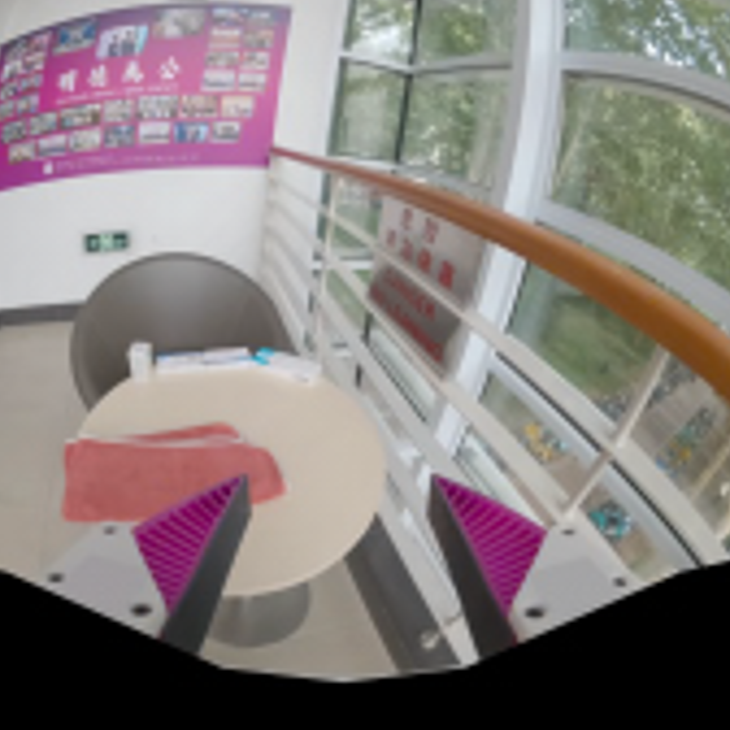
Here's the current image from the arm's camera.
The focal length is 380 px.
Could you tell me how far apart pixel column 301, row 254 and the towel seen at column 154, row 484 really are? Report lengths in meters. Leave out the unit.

2.32

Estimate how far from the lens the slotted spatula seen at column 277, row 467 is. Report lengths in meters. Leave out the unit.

no slotted spatula in this image

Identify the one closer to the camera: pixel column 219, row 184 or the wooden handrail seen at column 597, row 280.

wooden handrail seen at column 597, row 280

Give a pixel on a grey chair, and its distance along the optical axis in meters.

column 154, row 306, 1.25 metres

